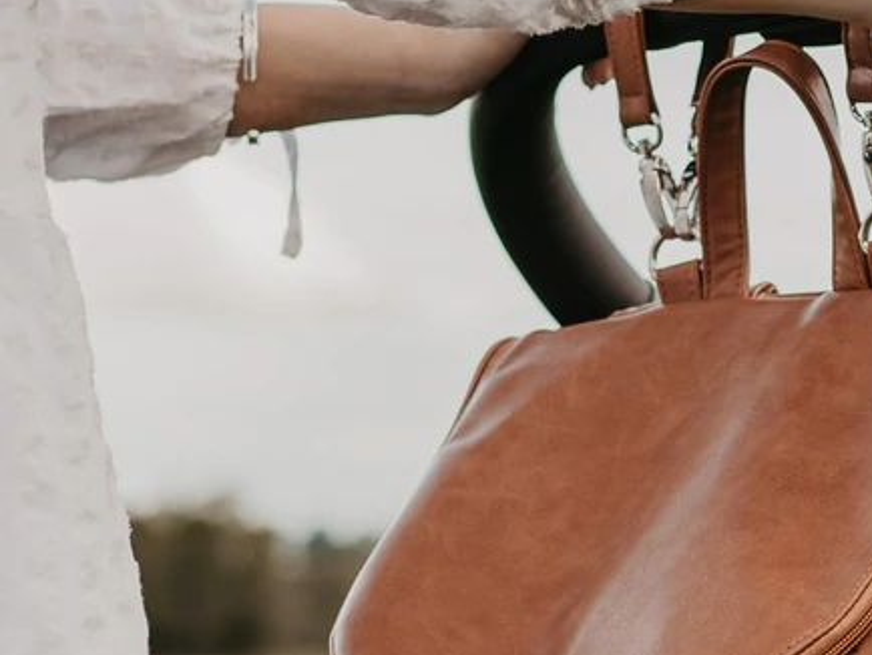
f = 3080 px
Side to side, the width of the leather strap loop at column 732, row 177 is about 0.053 m.
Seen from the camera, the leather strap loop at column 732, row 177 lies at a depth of 1.113 m.
